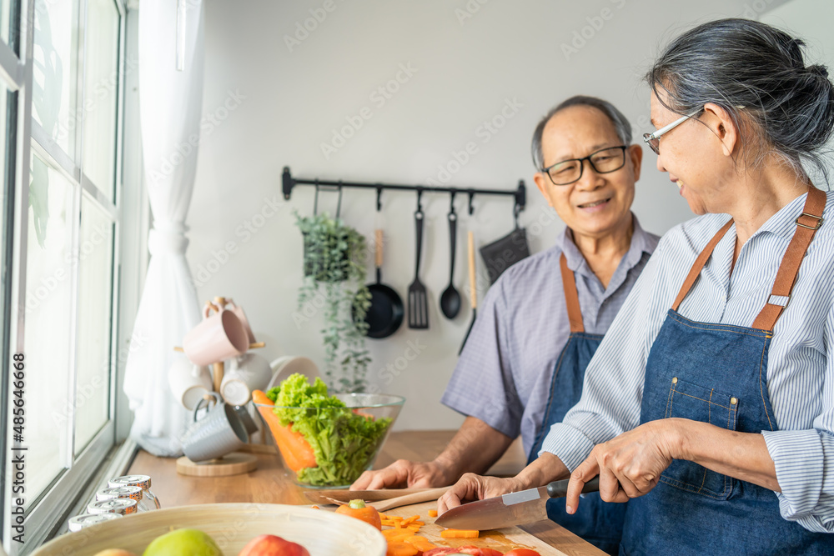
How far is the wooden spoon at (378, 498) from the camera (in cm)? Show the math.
Edge pixels: (304, 492), (448, 489)
Real span parallel to the image plane: about 20.7 cm
Span in the image = sqrt((448 - 304)^2 + (492 - 489)^2) = 144 px
Focal length: about 640 px
Distance = focal length * real span / span in the image = 640 * 20.7 / 144 = 92.0 cm
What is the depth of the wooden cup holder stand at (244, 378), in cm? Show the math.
Edge pixels: (221, 297), (221, 475)
Real span parallel to the image plane: about 35.7 cm
Span in the image = 475 - 297 = 178 px
Distance = focal length * real span / span in the image = 640 * 35.7 / 178 = 128.4 cm
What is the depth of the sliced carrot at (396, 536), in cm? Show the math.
Edge pixels: (382, 533), (414, 533)
Real span parallel to the image plane: about 3.9 cm
Span in the image = 414 - 382 = 32 px
Distance = focal length * real span / span in the image = 640 * 3.9 / 32 = 78.0 cm
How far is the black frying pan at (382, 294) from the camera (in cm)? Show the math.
Edge pixels: (382, 229), (375, 338)
Real span parallel to the image plane: about 35.0 cm
Span in the image = sqrt((382 - 375)^2 + (338 - 229)^2) = 109 px
Distance = focal length * real span / span in the image = 640 * 35.0 / 109 = 205.5 cm
